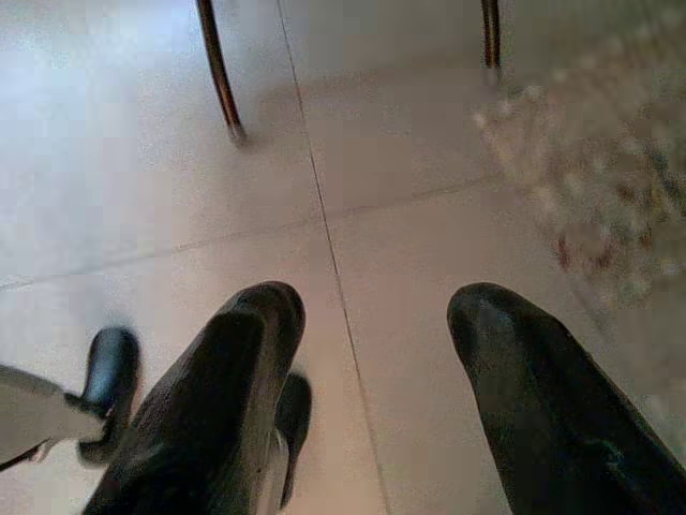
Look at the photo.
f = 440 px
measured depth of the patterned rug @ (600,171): 67.5 cm
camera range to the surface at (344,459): 63.4 cm
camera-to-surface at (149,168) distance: 69.4 cm
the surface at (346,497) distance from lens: 62.8 cm
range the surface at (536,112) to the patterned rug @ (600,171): 13.6 cm
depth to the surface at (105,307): 67.0 cm
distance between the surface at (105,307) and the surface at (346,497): 46.2 cm
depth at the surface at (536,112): 69.3 cm
